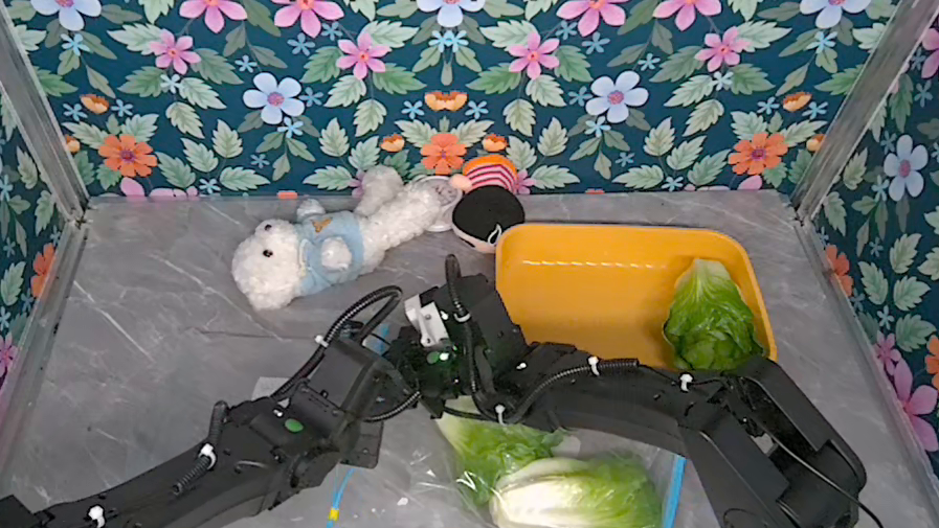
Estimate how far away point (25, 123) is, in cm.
111.4
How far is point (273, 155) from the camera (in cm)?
119.6
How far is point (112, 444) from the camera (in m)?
0.961
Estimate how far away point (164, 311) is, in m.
1.099
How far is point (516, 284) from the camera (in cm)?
110.4
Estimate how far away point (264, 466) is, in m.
0.584
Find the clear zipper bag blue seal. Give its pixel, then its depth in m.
(601, 503), 0.823 m
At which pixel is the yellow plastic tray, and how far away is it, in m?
(599, 285), 1.108 m
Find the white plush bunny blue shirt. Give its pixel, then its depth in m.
(274, 262), 1.045 m
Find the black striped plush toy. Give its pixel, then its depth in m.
(488, 201), 1.134 m
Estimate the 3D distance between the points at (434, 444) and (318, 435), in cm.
29.4
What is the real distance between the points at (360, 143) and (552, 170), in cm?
30.9
